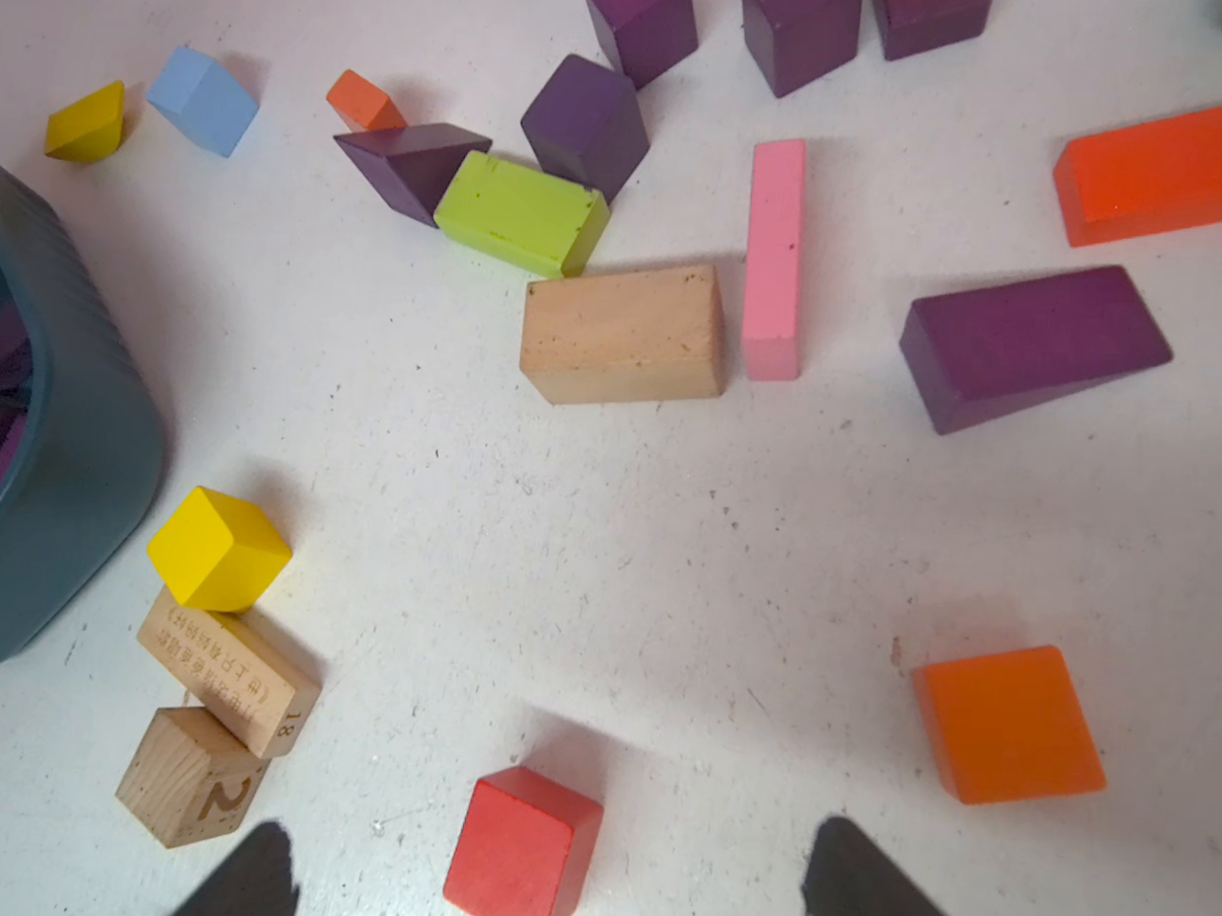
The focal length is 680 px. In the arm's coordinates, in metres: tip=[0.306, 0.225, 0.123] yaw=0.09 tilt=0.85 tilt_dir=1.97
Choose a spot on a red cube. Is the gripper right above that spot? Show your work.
Red cube: at (517, 871)
Where the gripper would land: (680, 792)
Error right in the image ≈ -0.040 m
Error up in the image ≈ -0.017 m
Image right, in the arm's axes = (cos(yaw), sin(yaw)) = (cos(0.09), sin(0.09)) = (0.996, 0.090)
Image up, in the arm's axes = (-sin(yaw), cos(yaw)) = (-0.090, 0.996)
Move = error right * image right + error up * image up = -0.040 * (0.996, 0.090) + (-0.017) * (-0.090, 0.996) = (-0.038, -0.021) m
New position = tip + move = (0.306, 0.225) + (-0.038, -0.021) = (0.268, 0.204) m
Distance to move = sqrt((-0.038)^2 + (-0.021)^2) = 0.043 m
Lined up (within 0.02 m)? 0.043 >= 0.02, so no
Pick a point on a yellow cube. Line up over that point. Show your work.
Yellow cube: at (220, 551)
Where the gripper would land: (680, 792)
Error right in the image ≈ -0.152 m
Error up in the image ≈ 0.070 m
Image right, in the arm's axes = (cos(yaw), sin(yaw)) = (cos(0.09), sin(0.09)) = (0.996, 0.090)
Image up, in the arm's axes = (-sin(yaw), cos(yaw)) = (-0.090, 0.996)
Move = error right * image right + error up * image up = -0.152 * (0.996, 0.090) + 0.070 * (-0.090, 0.996) = (-0.158, 0.056) m
New position = tip + move = (0.306, 0.225) + (-0.158, 0.056) = (0.148, 0.281) m
Distance to move = sqrt((-0.158)^2 + 0.056^2) = 0.168 m
Lined up already (within 0.02 m)? 0.168 >= 0.02, so no
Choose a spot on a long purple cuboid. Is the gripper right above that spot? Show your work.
Long purple cuboid: at (1003, 349)
Where the gripper would land: (680, 792)
Error right in the image ≈ 0.095 m
Error up in the image ≈ 0.106 m
Image right, in the arm's axes = (cos(yaw), sin(yaw)) = (cos(0.09), sin(0.09)) = (0.996, 0.090)
Image up, in the arm's axes = (-sin(yaw), cos(yaw)) = (-0.090, 0.996)
Move = error right * image right + error up * image up = 0.095 * (0.996, 0.090) + 0.106 * (-0.090, 0.996) = (0.085, 0.114) m
New position = tip + move = (0.306, 0.225) + (0.085, 0.114) = (0.391, 0.339) m
Distance to move = sqrt(0.085^2 + 0.114^2) = 0.142 m
Lined up (within 0.02 m)? 0.142 >= 0.02, so no
